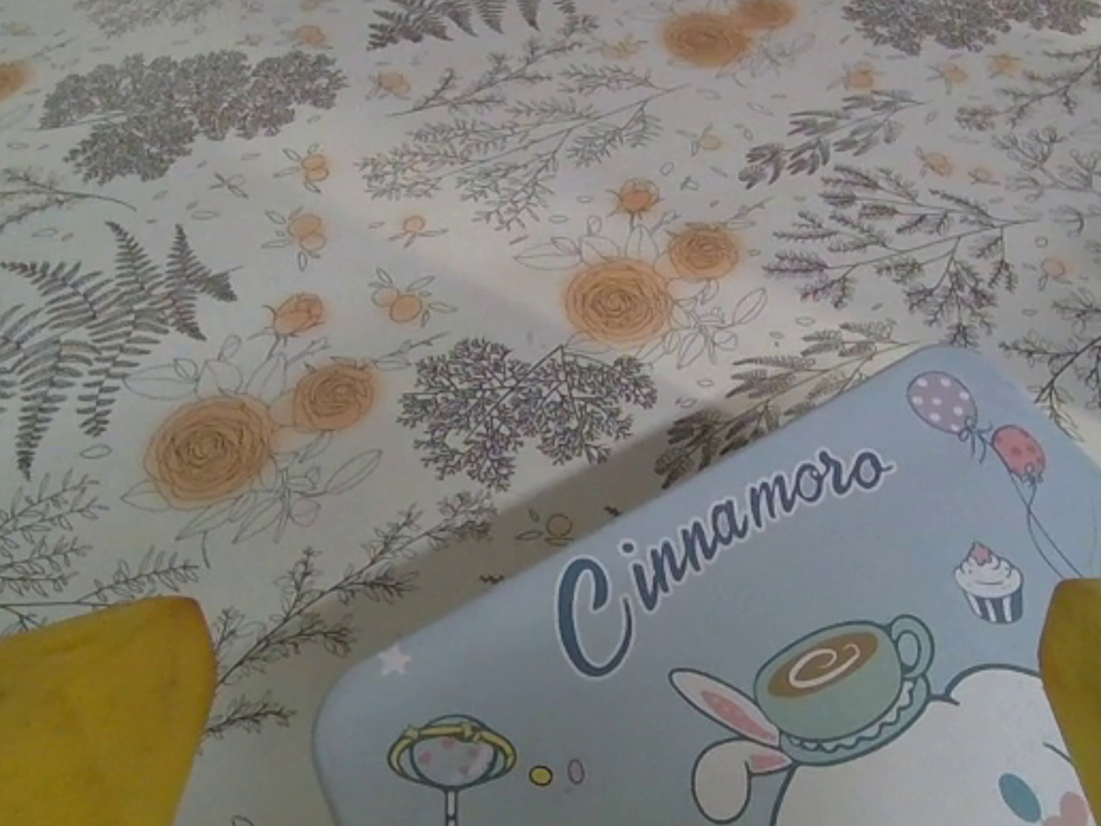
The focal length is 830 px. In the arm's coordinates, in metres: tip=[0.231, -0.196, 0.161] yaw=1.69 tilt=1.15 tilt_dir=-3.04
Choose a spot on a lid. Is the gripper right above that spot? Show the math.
Lid: pixel (775, 649)
Spot straight below the gripper: (608, 772)
Error right in the image ≈ 0.033 m
Error up in the image ≈ 0.021 m
Image right, in the arm's axes = (cos(yaw), sin(yaw)) = (cos(1.69), sin(1.69)) = (-0.119, 0.993)
Image up, in the arm's axes = (-sin(yaw), cos(yaw)) = (-0.993, -0.119)
Move = error right * image right + error up * image up = 0.033 * (-0.119, 0.993) + 0.021 * (-0.993, -0.119) = (-0.025, 0.030) m
New position = tip + move = (0.231, -0.196) + (-0.025, 0.030) = (0.206, -0.166) m
Length of the move = sqrt((-0.025)^2 + 0.030^2) = 0.039 m
Lined up (within 0.02 m)? 0.039 >= 0.02, so no
